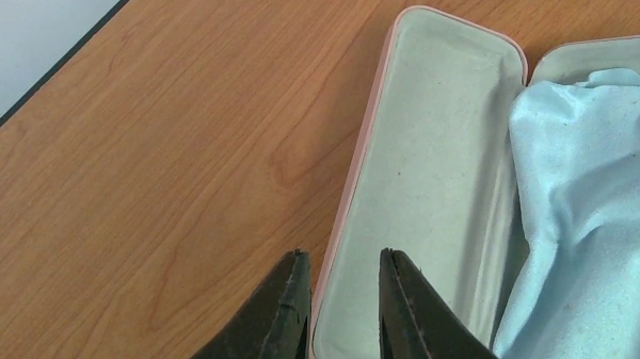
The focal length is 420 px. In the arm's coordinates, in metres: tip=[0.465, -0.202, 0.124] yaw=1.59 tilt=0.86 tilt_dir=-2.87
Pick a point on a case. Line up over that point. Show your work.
Case: at (437, 177)
Spot straight below the gripper: (411, 286)
Gap right in the image ≈ 0.017 m
Gap up in the image ≈ 0.047 m
Image right, in the arm's axes = (cos(yaw), sin(yaw)) = (cos(1.59), sin(1.59)) = (-0.019, 1.000)
Image up, in the arm's axes = (-sin(yaw), cos(yaw)) = (-1.000, -0.019)
Move = gap right × image right + gap up × image up = 0.017 × (-0.019, 1.000) + 0.047 × (-1.000, -0.019) = (-0.047, 0.016) m
Goal = tip + move = (0.465, -0.202) + (-0.047, 0.016) = (0.418, -0.186) m
Distance to move = √((-0.047)² + 0.016²) = 0.050 m
Already lined up (within 0.02 m)? 0.050 ≥ 0.02, so no
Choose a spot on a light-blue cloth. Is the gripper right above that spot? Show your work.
Light-blue cloth: at (597, 221)
Spot straight below the gripper: (411, 286)
Gap right in the image ≈ 0.076 m
Gap up in the image ≈ 0.022 m
Image right, in the arm's axes = (cos(yaw), sin(yaw)) = (cos(1.59), sin(1.59)) = (-0.019, 1.000)
Image up, in the arm's axes = (-sin(yaw), cos(yaw)) = (-1.000, -0.019)
Move = gap right × image right + gap up × image up = 0.076 × (-0.019, 1.000) + 0.022 × (-1.000, -0.019) = (-0.023, 0.076) m
Goal = tip + move = (0.465, -0.202) + (-0.023, 0.076) = (0.442, -0.126) m
Distance to move = √((-0.023)² + 0.076²) = 0.079 m
Lined up (within 0.02 m)? 0.079 ≥ 0.02, so no
